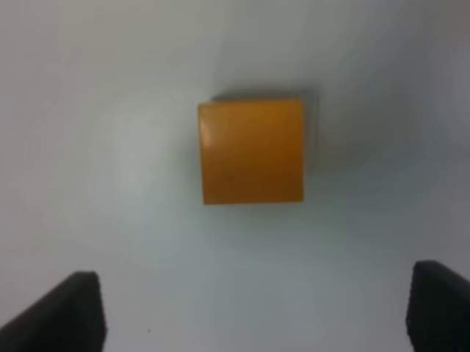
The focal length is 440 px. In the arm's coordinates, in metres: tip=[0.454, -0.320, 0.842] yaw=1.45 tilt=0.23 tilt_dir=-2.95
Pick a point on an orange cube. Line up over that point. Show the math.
Orange cube: at (252, 151)
Going straight down, the gripper lands at: (256, 208)
Gap right in the picture ≈ -0.001 m
Gap up in the picture ≈ 0.032 m
Picture right, in the arm's axes = (cos(yaw), sin(yaw)) = (cos(1.45), sin(1.45)) = (0.121, 0.993)
Picture up, in the arm's axes = (-sin(yaw), cos(yaw)) = (-0.993, 0.121)
Move = gap right × picture right + gap up × picture up = -0.001 × (0.121, 0.993) + 0.032 × (-0.993, 0.121) = (-0.032, 0.003) m
Target = tip + move = (0.454, -0.320) + (-0.032, 0.003) = (0.422, -0.317) m
Distance to move = √((-0.032)² + 0.003²) = 0.032 m
Lined up already (within 0.02 m)? 0.032 ≥ 0.02, so no
